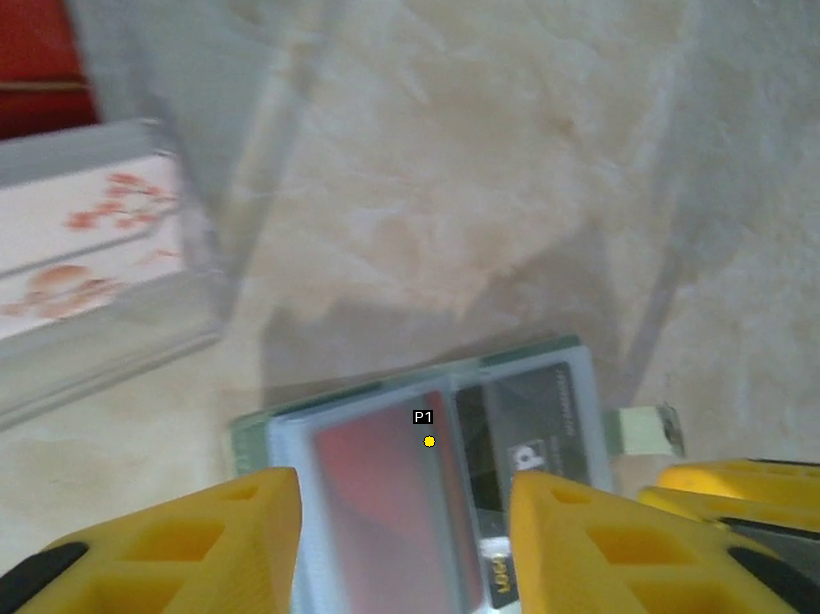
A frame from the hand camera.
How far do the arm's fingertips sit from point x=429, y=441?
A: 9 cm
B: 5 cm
A
